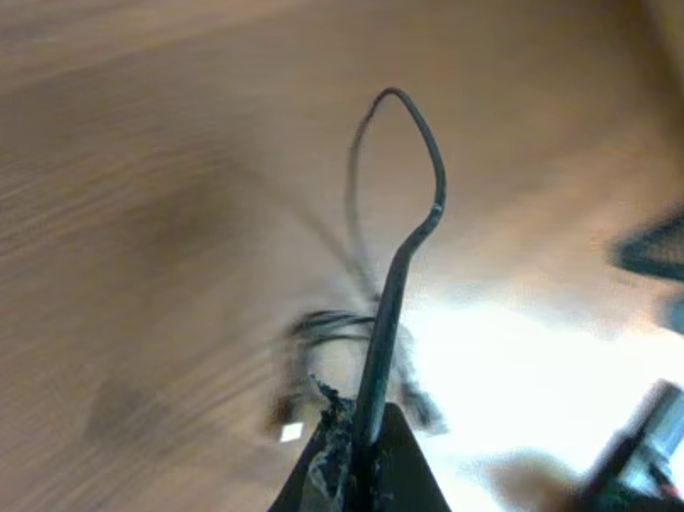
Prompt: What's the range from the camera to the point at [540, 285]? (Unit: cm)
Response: 60.0cm

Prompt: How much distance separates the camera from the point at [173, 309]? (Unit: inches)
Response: 16.2in

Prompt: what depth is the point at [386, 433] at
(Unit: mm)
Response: 80mm

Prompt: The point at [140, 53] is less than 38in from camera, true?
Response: Yes

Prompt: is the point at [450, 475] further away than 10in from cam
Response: Yes

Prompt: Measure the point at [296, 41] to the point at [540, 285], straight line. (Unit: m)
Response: 0.362m

